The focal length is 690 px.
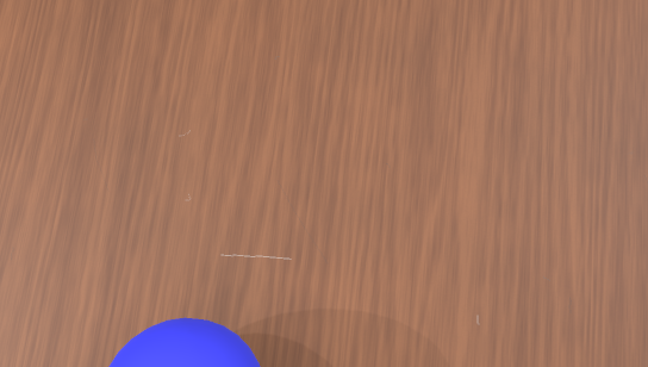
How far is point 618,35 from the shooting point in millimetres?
327

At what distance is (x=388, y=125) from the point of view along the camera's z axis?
1.098ft

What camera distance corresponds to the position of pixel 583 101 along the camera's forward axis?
1.056 feet

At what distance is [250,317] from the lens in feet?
1.061

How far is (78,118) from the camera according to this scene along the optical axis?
1.191ft

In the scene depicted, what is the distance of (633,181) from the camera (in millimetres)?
309

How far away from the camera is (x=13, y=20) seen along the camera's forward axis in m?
0.384

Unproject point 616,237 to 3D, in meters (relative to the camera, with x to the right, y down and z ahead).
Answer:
(0.131, 0.024, 0.305)

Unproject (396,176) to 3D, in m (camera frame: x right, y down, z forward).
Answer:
(0.035, -0.003, 0.328)

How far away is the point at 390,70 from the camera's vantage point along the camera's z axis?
0.341 metres

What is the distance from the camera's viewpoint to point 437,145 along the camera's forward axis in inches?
12.93

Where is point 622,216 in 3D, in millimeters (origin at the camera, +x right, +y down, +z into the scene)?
(135, 15, 307)
